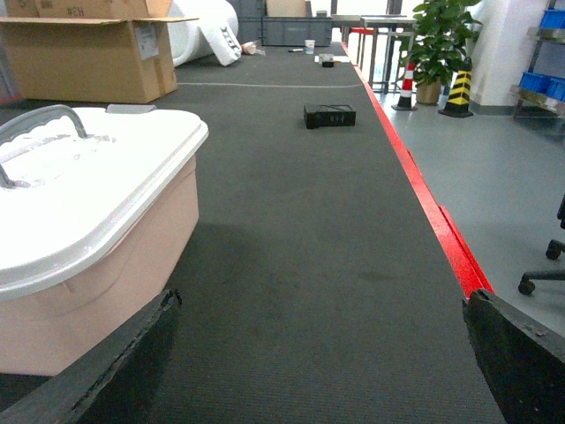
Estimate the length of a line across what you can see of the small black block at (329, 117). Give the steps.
True size ~ 14.4 cm
Endpoints: (304, 117), (355, 117)
Size in pixels = 355 - 304 = 51 px
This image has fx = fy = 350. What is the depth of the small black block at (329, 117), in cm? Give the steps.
Depth = focal length * true size / size in pixels = 350 * 14.4 / 51 = 98.8 cm
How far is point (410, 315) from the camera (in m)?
0.38
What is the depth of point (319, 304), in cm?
39.5
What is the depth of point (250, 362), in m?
0.33
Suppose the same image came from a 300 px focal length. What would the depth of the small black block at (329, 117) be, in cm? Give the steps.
Depth = focal length * true size / size in pixels = 300 * 14.4 / 51 = 84.7 cm
